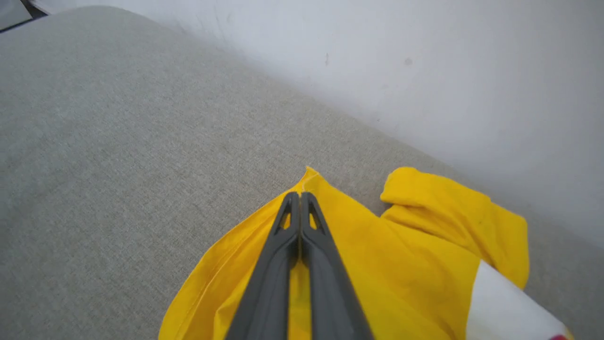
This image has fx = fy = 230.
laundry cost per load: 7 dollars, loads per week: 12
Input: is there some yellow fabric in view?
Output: yes, there is
Input: From the camera, how far is the spot at (557,72)? Answer in a sentence.
Output: The distance from the camera to the spot at (557,72) is 22.1 centimeters.
Input: I want to know how far the spot at (85,188) is from the camera. Answer in a sentence.
Output: The spot at (85,188) lies at roughly 19.2 centimeters from the camera.
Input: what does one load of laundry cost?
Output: one load of laundry costs 7 dollars.
Input: How much more remote from the camera is the spot at (386,142) than the garment near (406,245)? Answer in a sentence.
Output: The depth of the spot at (386,142) exceeds that of the garment near (406,245) by 13.4 centimeters.
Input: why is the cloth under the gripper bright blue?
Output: it's actually yellow, not blue
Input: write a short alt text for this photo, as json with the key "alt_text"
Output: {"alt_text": "dark gripper fingers over a bright yellow cloth on a grey surface"}
